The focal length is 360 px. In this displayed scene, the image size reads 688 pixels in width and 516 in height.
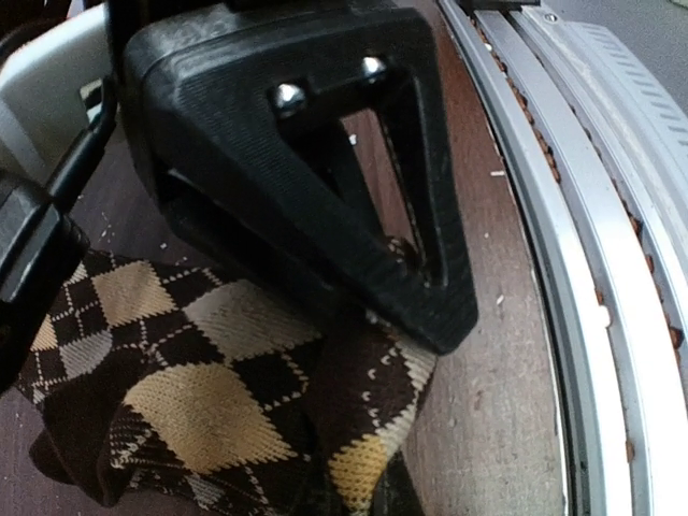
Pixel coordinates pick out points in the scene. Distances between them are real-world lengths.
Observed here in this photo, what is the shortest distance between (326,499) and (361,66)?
87 millimetres

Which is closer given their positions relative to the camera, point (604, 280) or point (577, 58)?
point (604, 280)

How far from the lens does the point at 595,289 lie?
0.111 meters

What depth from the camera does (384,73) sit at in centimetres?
6.9

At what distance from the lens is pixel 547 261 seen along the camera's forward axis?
0.122 m

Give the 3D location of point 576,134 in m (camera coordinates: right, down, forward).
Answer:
(0.109, -0.065, 0.146)

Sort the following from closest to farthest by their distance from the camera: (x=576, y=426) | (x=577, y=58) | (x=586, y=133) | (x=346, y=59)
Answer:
1. (x=346, y=59)
2. (x=576, y=426)
3. (x=586, y=133)
4. (x=577, y=58)

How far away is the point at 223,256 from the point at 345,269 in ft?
0.157

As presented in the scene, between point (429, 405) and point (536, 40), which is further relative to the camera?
point (536, 40)

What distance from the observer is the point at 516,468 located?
0.295 feet

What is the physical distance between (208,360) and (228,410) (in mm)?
17

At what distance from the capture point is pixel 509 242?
12.6 centimetres

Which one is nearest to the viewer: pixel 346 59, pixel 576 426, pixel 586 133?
pixel 346 59

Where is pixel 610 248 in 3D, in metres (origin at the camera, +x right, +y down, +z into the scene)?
(0.100, -0.008, 0.117)

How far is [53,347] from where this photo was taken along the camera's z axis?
0.119 m

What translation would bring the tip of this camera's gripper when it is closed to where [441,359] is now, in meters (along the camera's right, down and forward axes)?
(0.027, -0.023, 0.017)

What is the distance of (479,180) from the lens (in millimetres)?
142

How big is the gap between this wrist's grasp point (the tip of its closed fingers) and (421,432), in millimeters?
21

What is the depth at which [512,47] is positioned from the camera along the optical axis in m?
0.191

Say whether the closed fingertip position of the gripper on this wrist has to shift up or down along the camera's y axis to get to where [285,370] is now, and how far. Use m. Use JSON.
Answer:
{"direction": "up", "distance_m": 0.022}

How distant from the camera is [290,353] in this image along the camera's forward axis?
10.7 centimetres

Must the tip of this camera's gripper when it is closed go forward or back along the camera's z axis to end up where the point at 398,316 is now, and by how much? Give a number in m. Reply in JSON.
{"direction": "back", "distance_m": 0.022}

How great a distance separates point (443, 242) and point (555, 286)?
6.8 cm

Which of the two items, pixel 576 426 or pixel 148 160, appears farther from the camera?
pixel 576 426

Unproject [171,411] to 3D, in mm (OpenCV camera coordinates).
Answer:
(-53, 41, 90)

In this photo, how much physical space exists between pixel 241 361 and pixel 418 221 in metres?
0.067

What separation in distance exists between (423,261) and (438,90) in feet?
0.128
